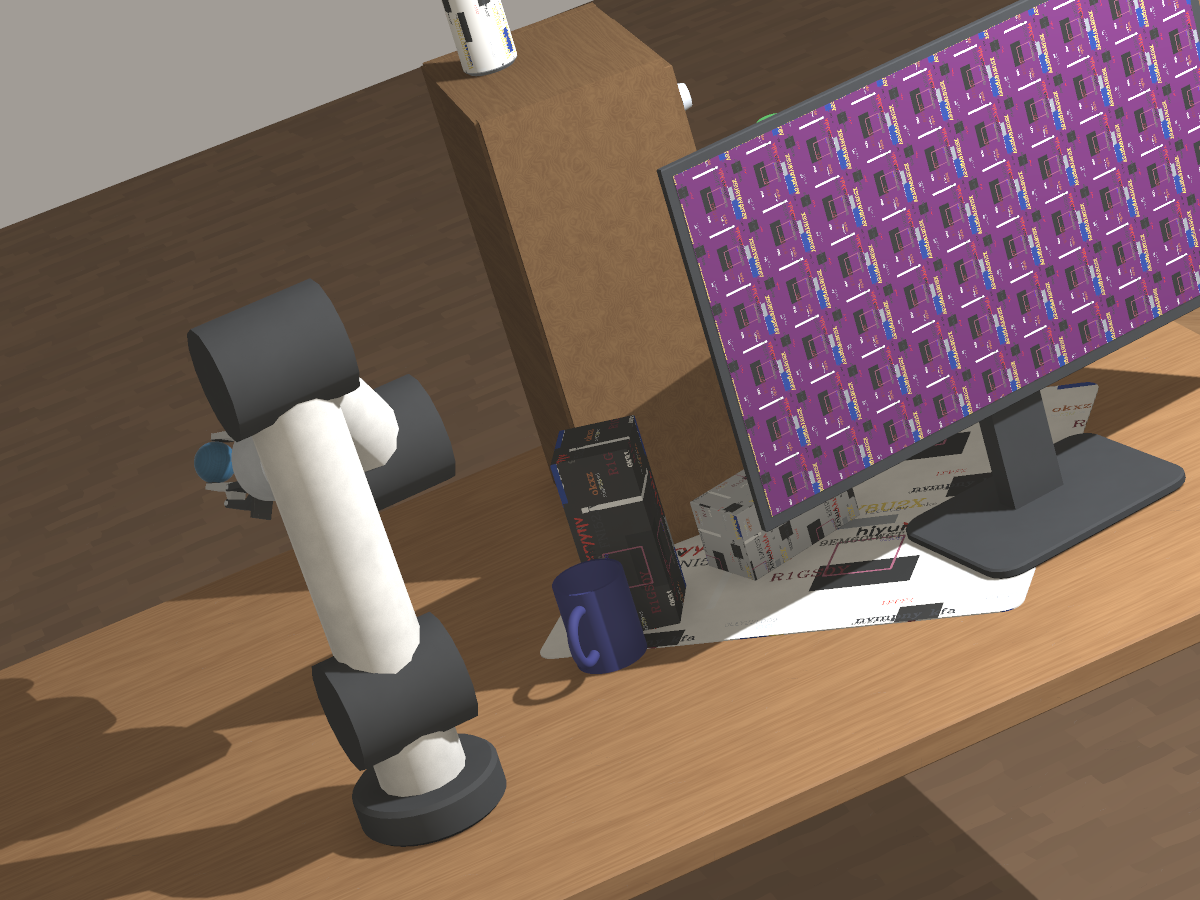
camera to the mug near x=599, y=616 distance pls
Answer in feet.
Approx. 9.6 ft

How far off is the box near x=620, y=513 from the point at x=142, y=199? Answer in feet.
Approx. 14.8 ft

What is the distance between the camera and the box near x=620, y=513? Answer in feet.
Approx. 9.7 ft

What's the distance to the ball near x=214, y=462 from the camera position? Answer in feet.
Approx. 10.0 ft

